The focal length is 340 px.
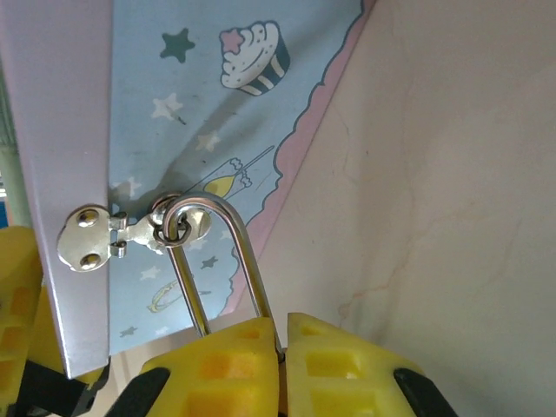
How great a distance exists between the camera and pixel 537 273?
0.208 ft

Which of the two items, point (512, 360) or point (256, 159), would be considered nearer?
point (512, 360)

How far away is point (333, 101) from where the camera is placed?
10.0 cm

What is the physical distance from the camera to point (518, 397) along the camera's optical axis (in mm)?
69

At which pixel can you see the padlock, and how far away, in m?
[249,261], 0.090 m

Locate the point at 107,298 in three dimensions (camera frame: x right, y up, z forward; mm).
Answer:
(-54, -29, 109)

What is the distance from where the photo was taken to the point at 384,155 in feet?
0.286

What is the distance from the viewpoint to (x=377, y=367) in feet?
0.211

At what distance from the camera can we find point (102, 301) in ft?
0.356

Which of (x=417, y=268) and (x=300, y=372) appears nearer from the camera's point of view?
(x=300, y=372)

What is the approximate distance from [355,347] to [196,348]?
3.3cm

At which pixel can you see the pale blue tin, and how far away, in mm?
[174,104], 79 mm

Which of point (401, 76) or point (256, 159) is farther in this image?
point (256, 159)

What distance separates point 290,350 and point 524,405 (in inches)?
1.91

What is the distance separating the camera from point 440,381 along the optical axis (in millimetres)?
83

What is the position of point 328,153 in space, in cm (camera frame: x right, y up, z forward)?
(1.6, 1.7, 10.3)

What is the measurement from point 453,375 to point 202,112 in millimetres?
88

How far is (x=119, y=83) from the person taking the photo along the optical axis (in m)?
0.070
